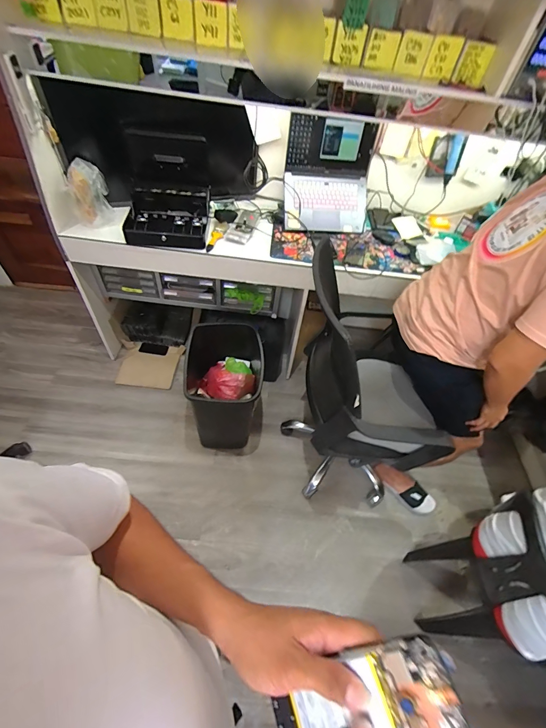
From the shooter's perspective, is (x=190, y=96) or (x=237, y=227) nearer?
(x=190, y=96)

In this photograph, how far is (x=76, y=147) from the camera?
3.431 feet

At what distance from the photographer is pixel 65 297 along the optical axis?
1.863 m

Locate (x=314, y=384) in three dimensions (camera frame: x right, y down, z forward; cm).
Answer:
(15.4, 7.7, 122.4)

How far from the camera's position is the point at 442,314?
88.6cm

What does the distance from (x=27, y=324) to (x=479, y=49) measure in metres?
2.121

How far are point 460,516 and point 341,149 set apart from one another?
5.419 feet

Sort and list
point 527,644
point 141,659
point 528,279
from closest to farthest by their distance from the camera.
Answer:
point 141,659
point 528,279
point 527,644

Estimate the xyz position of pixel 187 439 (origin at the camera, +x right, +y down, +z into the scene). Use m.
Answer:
(-0.403, 0.356, 1.535)

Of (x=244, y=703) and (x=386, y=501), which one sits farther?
(x=386, y=501)

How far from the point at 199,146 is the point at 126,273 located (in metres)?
0.572

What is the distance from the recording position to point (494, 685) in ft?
3.732

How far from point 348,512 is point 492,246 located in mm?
1169

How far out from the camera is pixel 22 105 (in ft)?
2.785

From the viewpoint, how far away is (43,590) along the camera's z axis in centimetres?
19.2

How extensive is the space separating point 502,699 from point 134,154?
7.376ft

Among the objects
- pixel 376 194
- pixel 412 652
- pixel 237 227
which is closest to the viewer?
pixel 412 652

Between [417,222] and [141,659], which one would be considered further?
[417,222]

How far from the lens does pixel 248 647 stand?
10.89 inches

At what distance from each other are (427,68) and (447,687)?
4.582 feet

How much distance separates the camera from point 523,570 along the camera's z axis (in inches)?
31.47

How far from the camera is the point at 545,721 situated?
42.91 inches

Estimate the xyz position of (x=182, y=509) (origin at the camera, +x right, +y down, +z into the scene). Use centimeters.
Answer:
(-38.4, 61.7, 138.7)
